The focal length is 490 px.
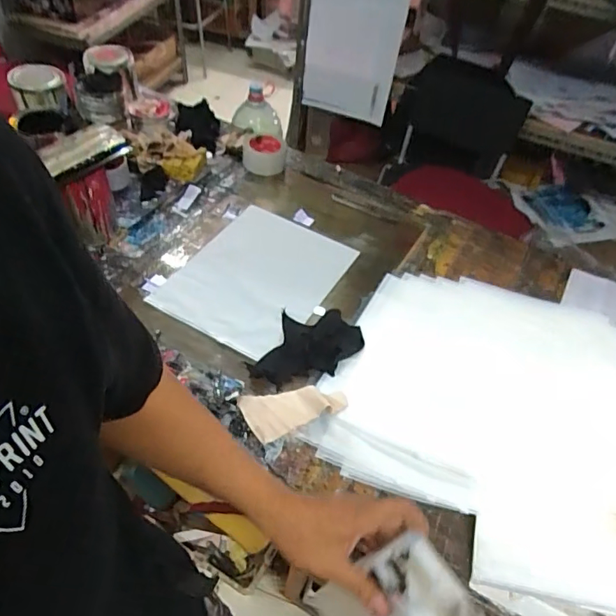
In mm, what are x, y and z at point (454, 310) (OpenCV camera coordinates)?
(287, 6, 962)

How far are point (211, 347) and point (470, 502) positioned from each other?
47.4 cm

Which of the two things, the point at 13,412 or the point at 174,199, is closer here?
the point at 13,412

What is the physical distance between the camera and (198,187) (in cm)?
111.7

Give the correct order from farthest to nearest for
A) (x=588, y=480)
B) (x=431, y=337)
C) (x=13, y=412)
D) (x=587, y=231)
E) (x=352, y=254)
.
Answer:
(x=587, y=231), (x=352, y=254), (x=431, y=337), (x=588, y=480), (x=13, y=412)

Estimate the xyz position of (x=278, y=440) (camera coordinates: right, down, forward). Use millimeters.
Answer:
(-46, 201, 719)

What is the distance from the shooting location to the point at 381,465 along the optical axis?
70.3 cm

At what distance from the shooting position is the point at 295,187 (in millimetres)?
1184

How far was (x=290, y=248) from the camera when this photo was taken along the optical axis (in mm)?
1042

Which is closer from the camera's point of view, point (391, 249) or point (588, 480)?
point (588, 480)

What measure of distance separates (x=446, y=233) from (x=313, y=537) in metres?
0.83

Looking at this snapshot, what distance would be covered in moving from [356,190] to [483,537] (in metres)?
0.82

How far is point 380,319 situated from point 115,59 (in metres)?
0.89

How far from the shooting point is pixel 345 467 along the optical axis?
70.2 centimetres

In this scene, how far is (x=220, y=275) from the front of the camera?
3.199 ft

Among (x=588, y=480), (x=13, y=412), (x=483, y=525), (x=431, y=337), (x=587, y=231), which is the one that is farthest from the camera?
(x=587, y=231)

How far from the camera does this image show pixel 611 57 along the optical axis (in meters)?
1.70

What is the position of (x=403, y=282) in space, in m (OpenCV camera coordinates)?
(0.191, -0.049, 0.986)

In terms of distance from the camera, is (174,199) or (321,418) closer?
(321,418)

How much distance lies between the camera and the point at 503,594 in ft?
1.95

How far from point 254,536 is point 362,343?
0.80 m

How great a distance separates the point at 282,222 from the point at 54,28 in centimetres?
198.0

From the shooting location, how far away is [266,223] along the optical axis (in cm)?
108.1
